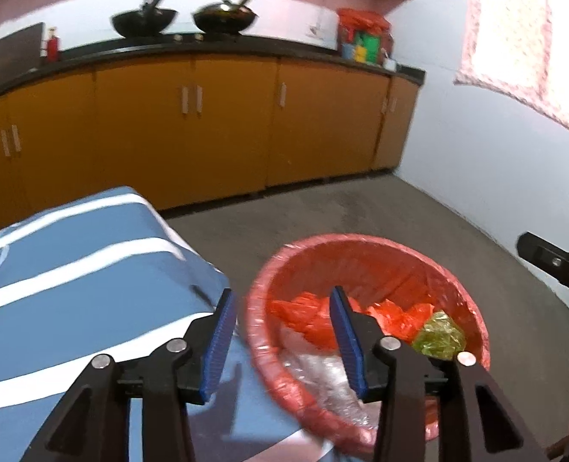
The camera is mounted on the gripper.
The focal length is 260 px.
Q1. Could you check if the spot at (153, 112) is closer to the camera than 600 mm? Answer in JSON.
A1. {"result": false}

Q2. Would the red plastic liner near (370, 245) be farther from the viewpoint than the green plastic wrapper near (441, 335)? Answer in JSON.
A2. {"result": true}

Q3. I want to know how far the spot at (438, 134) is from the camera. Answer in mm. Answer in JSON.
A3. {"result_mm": 1491}

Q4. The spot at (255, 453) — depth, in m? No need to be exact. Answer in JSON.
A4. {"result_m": 0.13}

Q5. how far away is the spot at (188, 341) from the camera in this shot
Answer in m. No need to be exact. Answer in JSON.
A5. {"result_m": 0.08}

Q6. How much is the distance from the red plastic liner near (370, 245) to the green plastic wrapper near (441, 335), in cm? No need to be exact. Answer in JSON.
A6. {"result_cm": 16}

